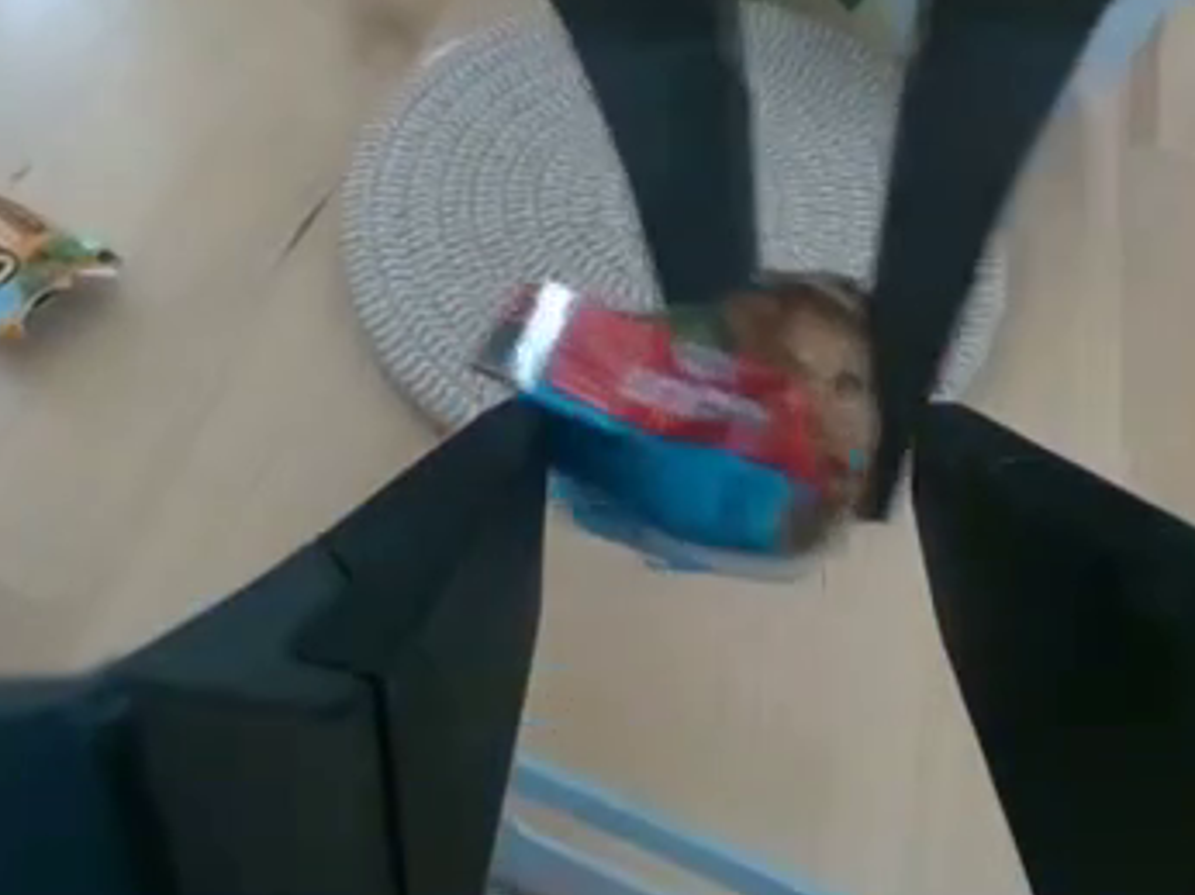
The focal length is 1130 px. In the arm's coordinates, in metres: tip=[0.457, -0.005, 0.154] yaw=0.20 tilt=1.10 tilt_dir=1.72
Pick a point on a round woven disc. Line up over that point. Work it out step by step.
Round woven disc: at (485, 188)
Where the gripper would land: (732, 493)
Gap right in the image ≈ -0.039 m
Gap up in the image ≈ 0.189 m
Image right, in the arm's axes = (cos(yaw), sin(yaw)) = (cos(0.20), sin(0.20)) = (0.980, 0.199)
Image up, in the arm's axes = (-sin(yaw), cos(yaw)) = (-0.199, 0.980)
Move = gap right * image right + gap up * image up = -0.039 * (0.980, 0.199) + 0.189 * (-0.199, 0.980) = (-0.076, 0.177) m
New position = tip + move = (0.457, -0.005) + (-0.076, 0.177) = (0.381, 0.172) m
Length of the move = sqrt((-0.076)^2 + 0.177^2) = 0.193 m
Lined up already (within 0.02 m)? 0.193 >= 0.02, so no
